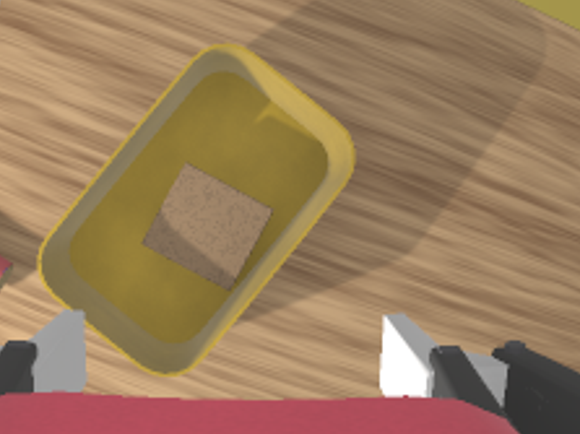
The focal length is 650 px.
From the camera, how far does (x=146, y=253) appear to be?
1.401ft

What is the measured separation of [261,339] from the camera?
441 millimetres

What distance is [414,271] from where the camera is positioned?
452mm

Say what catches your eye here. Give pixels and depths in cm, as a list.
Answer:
- box (206, 227): 39.7 cm
- bin (227, 146): 43.1 cm

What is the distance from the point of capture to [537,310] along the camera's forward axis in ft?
1.53
